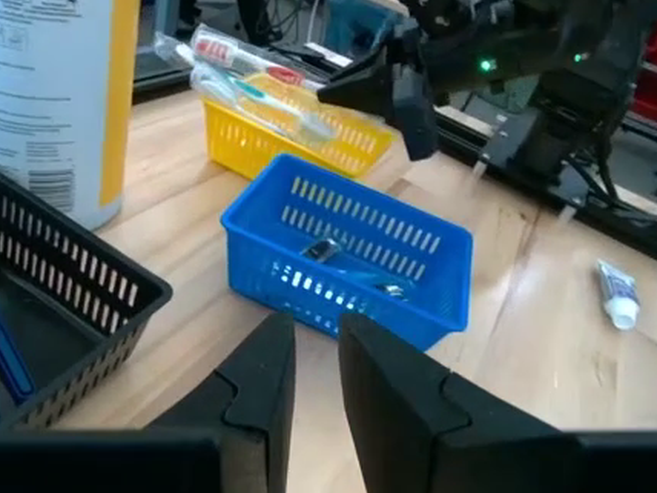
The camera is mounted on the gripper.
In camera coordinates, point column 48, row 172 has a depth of 0.273 m.
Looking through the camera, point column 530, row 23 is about 0.341 m away.
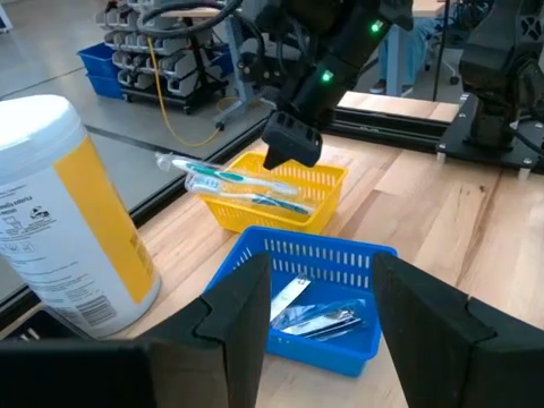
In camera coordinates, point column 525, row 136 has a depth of 0.492 m.
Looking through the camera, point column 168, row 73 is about 3.029 m away.
